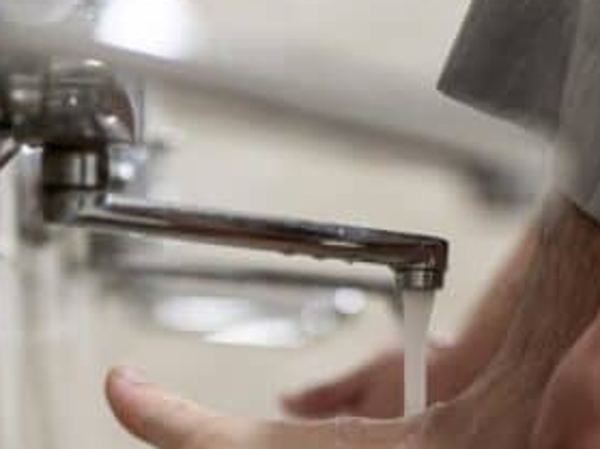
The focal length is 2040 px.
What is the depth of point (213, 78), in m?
0.703
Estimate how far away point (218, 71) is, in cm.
70.1
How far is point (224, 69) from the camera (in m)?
0.700
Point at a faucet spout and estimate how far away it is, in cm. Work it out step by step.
Location: (231, 228)
Opposite edges: (46, 190), (446, 263)
Apparent span = sqrt((446 - 46)^2 + (263 - 190)^2) = 407 px
True span: about 20.0 cm
Distance from the camera = focal length * true span / apparent span = 2040 * 20.0 / 407 = 100.2 cm
